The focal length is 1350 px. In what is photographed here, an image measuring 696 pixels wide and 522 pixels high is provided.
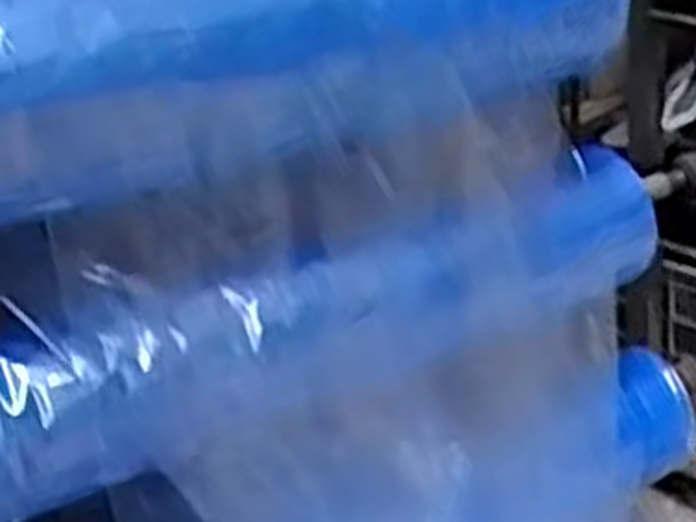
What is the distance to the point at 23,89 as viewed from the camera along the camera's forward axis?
4.672ft

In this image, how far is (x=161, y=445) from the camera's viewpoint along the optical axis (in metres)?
1.638

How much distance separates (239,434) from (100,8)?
20.91 inches

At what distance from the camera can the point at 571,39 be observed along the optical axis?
1855mm

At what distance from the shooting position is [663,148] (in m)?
2.379

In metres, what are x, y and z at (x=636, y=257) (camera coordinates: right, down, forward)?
(0.450, -0.006, 2.090)

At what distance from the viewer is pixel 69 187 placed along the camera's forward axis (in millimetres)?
1491

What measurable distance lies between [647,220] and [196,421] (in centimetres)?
79.1

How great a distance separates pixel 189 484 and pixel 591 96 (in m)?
1.218

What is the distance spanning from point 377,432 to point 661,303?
894 millimetres

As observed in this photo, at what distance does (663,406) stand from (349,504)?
0.741 m

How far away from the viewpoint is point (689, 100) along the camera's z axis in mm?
2338

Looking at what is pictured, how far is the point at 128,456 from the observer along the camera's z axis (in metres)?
1.637

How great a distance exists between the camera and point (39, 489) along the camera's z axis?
162.3 centimetres

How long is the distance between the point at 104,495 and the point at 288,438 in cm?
23.2

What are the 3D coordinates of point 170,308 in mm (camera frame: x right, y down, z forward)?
(-216, 59, 1689)

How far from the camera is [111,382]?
1.608 meters

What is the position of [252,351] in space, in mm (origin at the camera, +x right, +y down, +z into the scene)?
(-119, 114, 1714)
